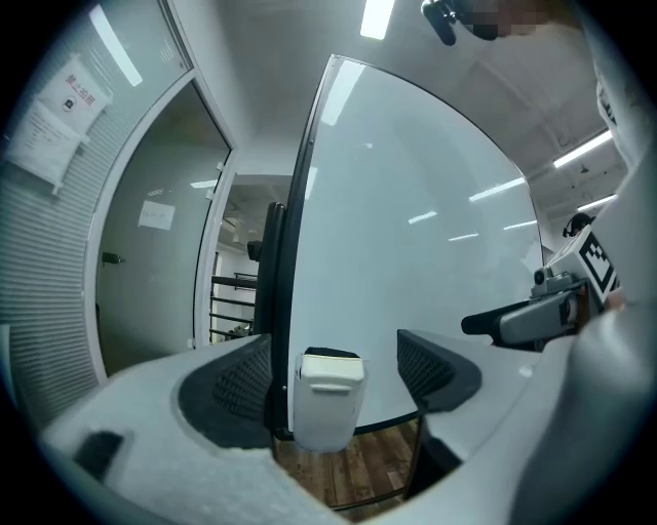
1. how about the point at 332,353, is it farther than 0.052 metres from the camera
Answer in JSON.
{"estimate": true}
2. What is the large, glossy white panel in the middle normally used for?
Writing or drawing with markers
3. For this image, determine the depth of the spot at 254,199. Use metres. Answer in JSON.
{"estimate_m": 2.832}
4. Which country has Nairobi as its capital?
Nairobi is the capital of Kenya.
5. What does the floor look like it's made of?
Wood or wood-look planks
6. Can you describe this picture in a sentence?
A fisheye view of an indoor room shows gripper fingers near a small white object, with a large glossy white board, a door and ceiling lights behind.
